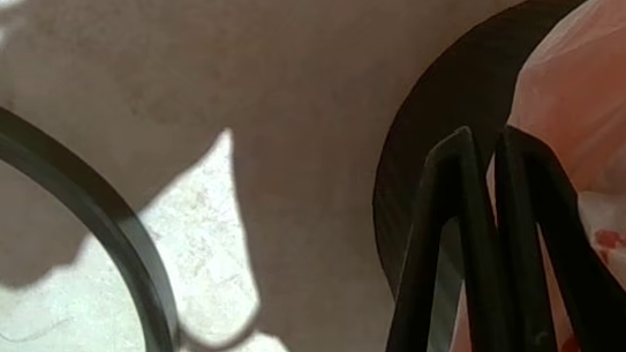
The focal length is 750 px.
camera depth of point 303,327: 38 centimetres.
point 303,327 to point 153,302 straight line: 7 centimetres.
point 480,34 distance from viewpoint: 33 centimetres.
measured depth of point 198,29: 33 centimetres.
distance between point 198,29 and point 480,34: 12 centimetres.
depth at point 376,62: 34 centimetres.
point 489,27 depth estimate: 33 centimetres.
point 153,302 depth: 36 centimetres.
